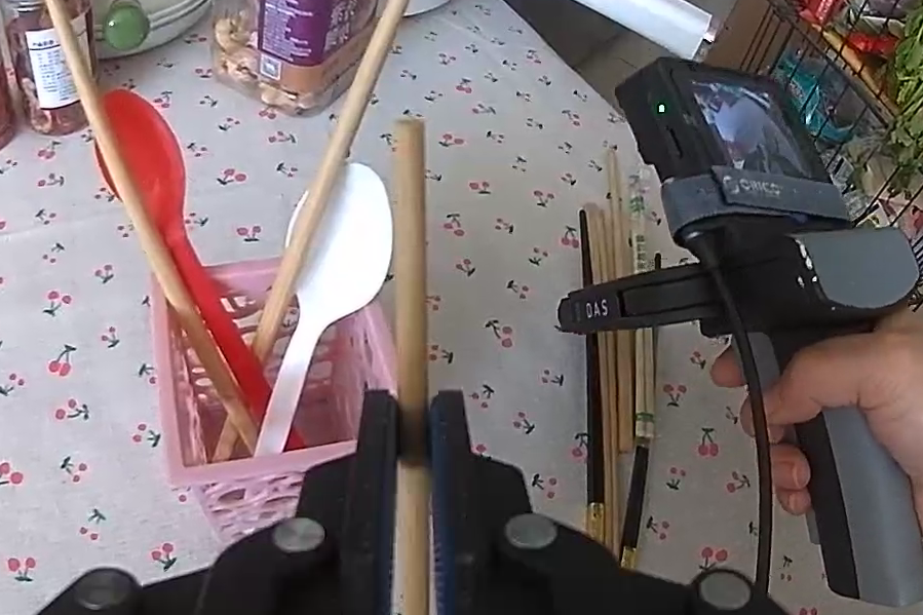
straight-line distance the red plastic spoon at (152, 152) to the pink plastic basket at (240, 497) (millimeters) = 115
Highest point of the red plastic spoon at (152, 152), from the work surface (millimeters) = 150
